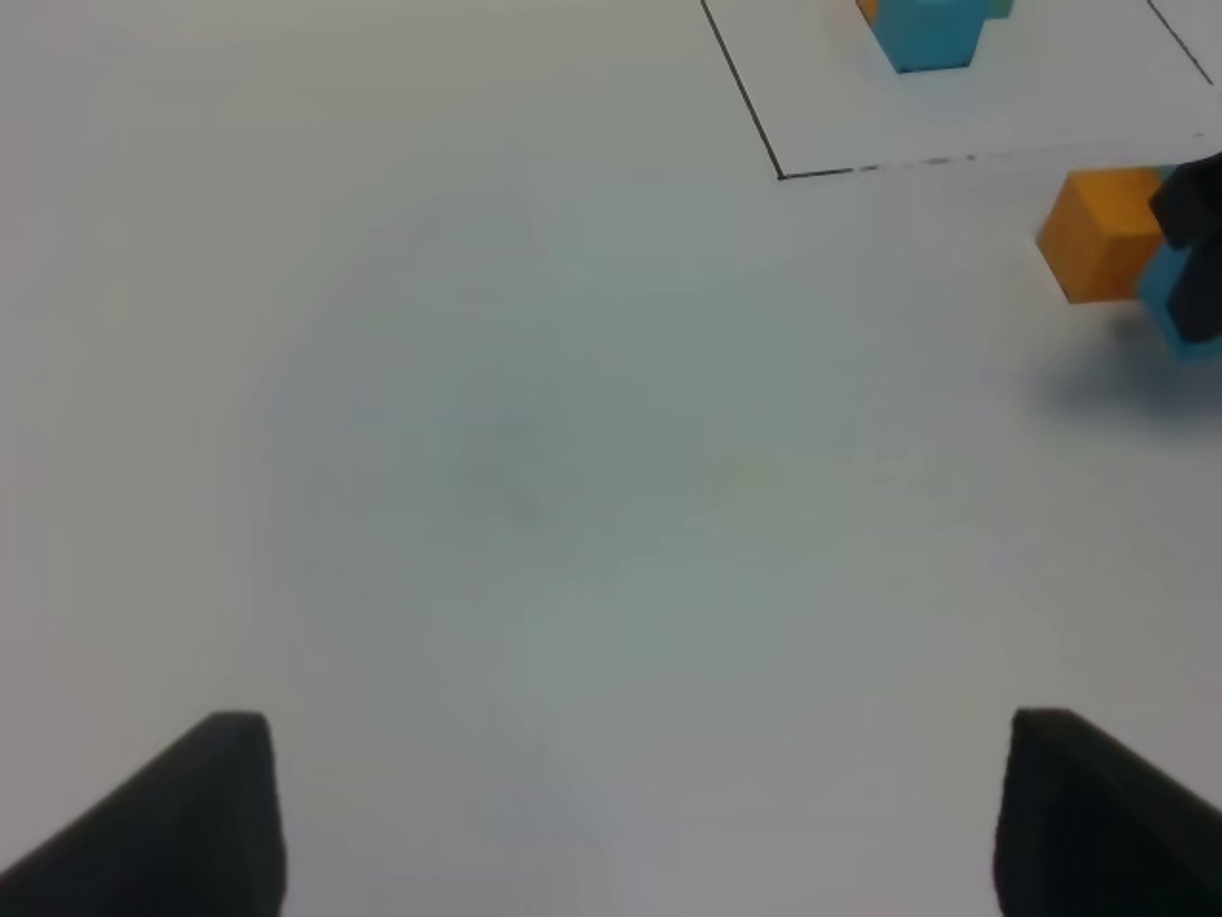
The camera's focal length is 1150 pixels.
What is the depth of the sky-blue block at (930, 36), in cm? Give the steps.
Real size ~ 5.0 cm
Opposite edges: (877, 36), (978, 36)
Size in the image = 978 - 877 = 101 px
Depth = focal length * real size / size in the image = 1150 * 5.0 / 101 = 56.9 cm
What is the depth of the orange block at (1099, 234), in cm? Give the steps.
Real size ~ 5.4 cm
Opposite edges: (1098, 171), (1102, 301)
Size in the image = sqrt((1102 - 1098)**2 + (301 - 171)**2) = 130 px
Depth = focal length * real size / size in the image = 1150 * 5.4 / 130 = 47.8 cm
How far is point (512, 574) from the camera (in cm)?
39.9
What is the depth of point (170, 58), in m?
0.557
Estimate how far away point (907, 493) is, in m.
0.431
